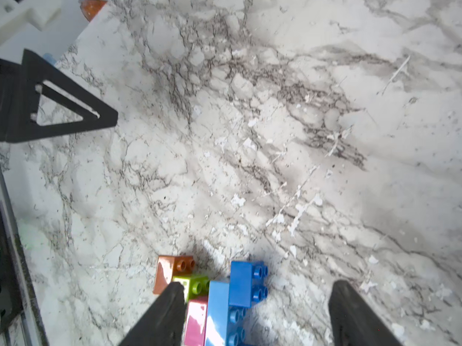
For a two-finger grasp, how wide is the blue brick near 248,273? 0.030 m
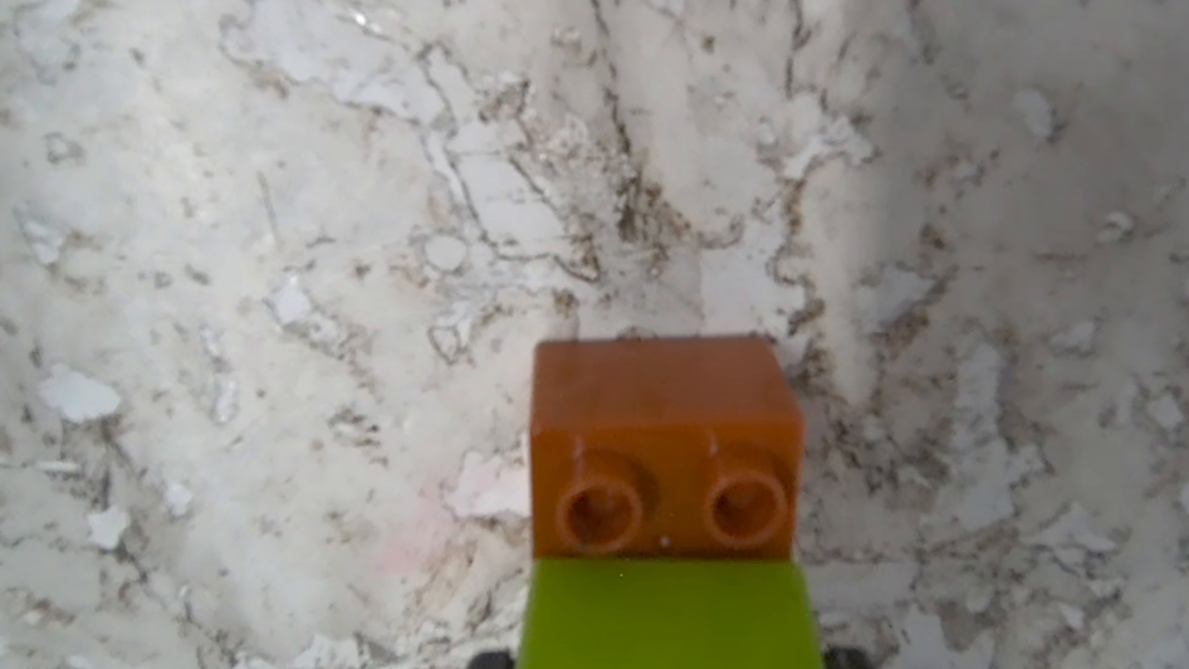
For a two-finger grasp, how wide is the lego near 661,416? 0.030 m
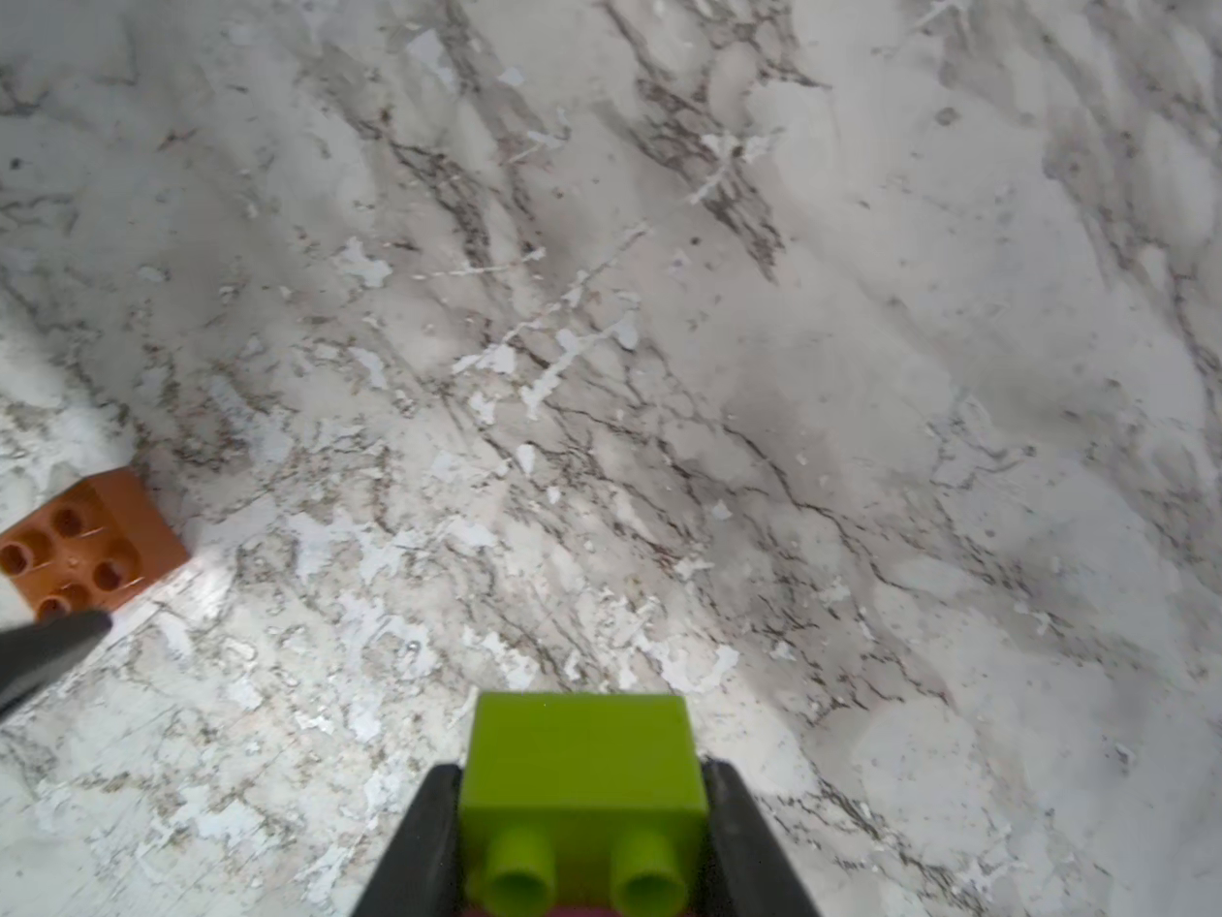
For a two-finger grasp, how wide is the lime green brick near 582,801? 0.030 m
